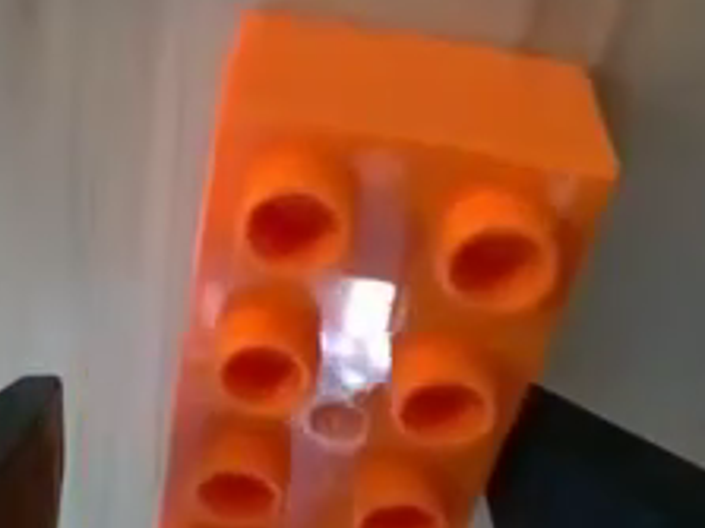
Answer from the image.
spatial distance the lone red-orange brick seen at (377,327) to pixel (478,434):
12 mm
